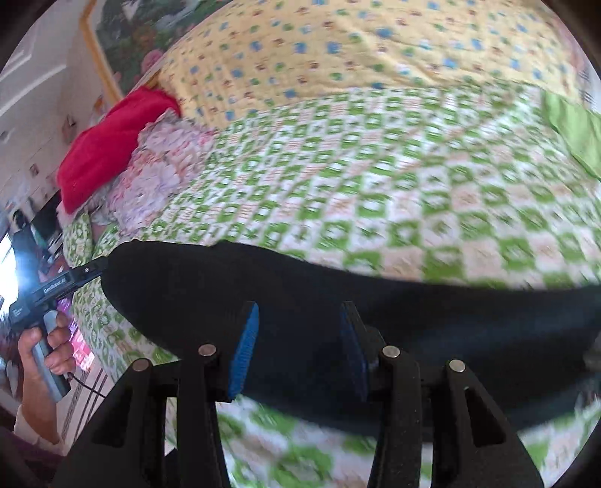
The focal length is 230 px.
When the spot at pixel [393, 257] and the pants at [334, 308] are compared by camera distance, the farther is the spot at pixel [393, 257].
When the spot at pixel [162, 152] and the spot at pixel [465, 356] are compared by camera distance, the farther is the spot at pixel [162, 152].
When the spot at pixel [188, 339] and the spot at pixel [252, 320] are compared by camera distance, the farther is the spot at pixel [188, 339].
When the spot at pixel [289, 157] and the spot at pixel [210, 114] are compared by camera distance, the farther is the spot at pixel [210, 114].
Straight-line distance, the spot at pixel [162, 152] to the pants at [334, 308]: 0.662 meters.
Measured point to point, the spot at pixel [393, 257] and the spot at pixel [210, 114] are 0.693 meters apart.
